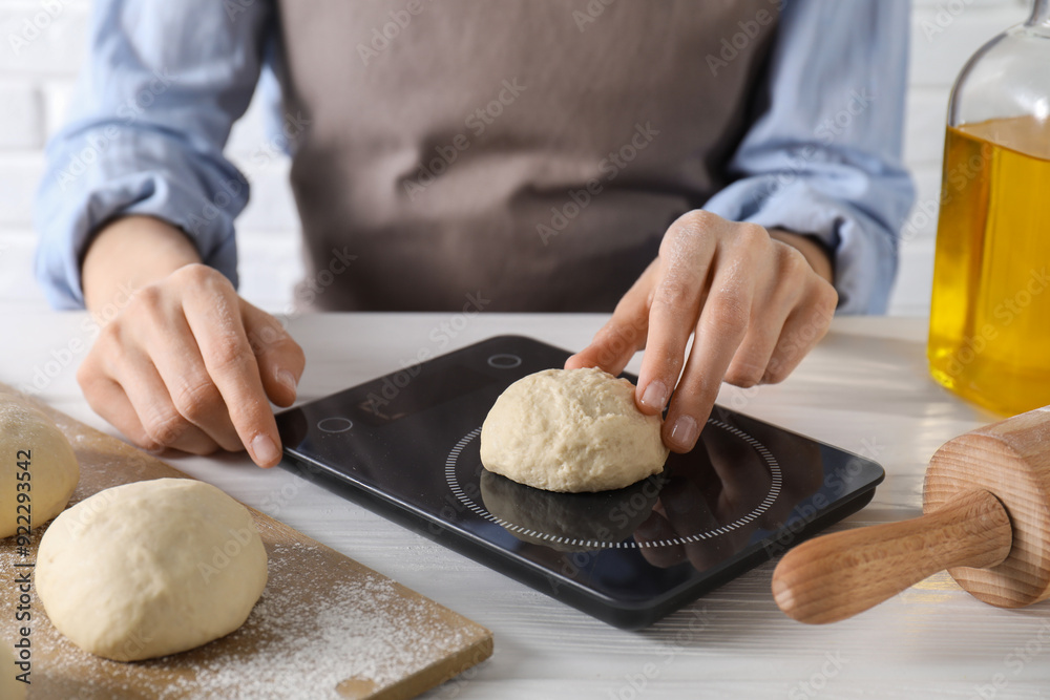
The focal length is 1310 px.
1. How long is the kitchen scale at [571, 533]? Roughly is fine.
0.24m
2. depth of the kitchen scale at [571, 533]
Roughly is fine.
0.51m
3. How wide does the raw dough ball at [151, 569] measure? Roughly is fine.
0.08m
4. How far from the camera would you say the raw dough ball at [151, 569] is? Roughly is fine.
0.46m
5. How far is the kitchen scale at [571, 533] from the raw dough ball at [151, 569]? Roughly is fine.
0.16m
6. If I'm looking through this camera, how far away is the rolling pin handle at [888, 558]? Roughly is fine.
0.44m
